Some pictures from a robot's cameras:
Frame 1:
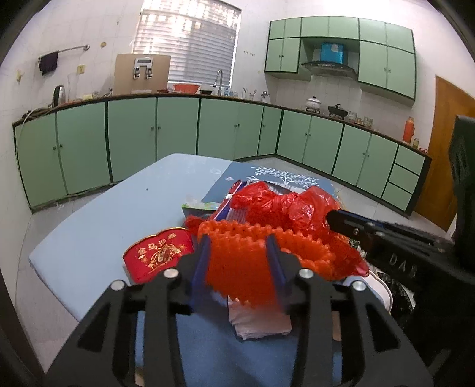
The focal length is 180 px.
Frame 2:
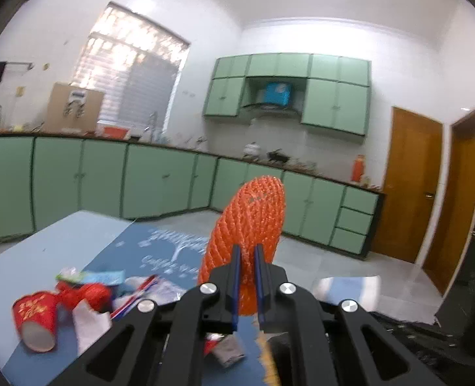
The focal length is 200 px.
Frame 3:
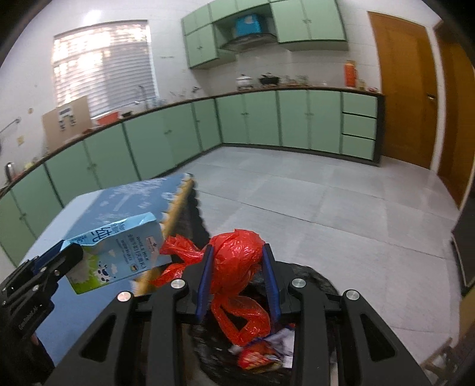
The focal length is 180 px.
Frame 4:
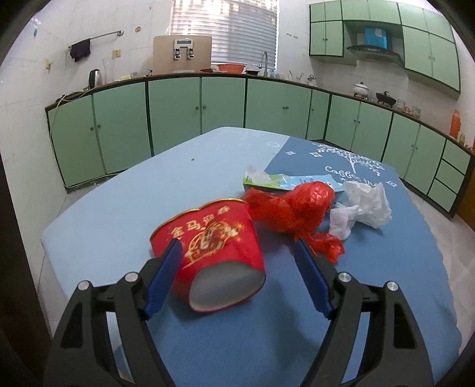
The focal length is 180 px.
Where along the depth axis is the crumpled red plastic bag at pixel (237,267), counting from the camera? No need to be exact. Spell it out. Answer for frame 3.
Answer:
One hundred eight millimetres
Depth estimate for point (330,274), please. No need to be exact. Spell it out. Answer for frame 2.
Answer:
One thousand four hundred ninety-three millimetres
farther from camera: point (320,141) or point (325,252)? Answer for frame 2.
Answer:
Point (320,141)
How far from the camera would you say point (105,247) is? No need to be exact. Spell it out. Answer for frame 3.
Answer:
One hundred twenty-five millimetres
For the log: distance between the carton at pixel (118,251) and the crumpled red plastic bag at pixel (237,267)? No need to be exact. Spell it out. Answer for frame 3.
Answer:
One hundred eight millimetres
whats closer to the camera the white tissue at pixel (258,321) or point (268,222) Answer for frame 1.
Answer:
The white tissue at pixel (258,321)
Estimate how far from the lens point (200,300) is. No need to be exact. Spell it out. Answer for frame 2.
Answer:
Sixty-nine millimetres
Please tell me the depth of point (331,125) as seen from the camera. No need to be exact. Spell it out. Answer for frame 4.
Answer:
Two thousand one hundred eighty-eight millimetres
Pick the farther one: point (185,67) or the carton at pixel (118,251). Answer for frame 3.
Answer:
Point (185,67)
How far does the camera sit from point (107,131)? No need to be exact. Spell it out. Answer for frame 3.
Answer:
One thousand two hundred eighty-three millimetres
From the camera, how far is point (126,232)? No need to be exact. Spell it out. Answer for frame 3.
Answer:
One hundred thirty-four millimetres
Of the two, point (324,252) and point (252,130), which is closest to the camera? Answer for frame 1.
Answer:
Point (324,252)
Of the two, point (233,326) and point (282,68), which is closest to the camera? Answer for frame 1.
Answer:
Point (233,326)
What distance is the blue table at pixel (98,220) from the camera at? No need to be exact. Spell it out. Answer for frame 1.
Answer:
Two hundred fifty-four millimetres
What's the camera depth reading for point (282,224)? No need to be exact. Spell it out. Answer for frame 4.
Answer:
One hundred fifty-five millimetres
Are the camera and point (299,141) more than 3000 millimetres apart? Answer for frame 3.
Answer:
Nope
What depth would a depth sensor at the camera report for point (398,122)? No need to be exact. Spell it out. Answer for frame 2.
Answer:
One thousand nine hundred sixty-nine millimetres
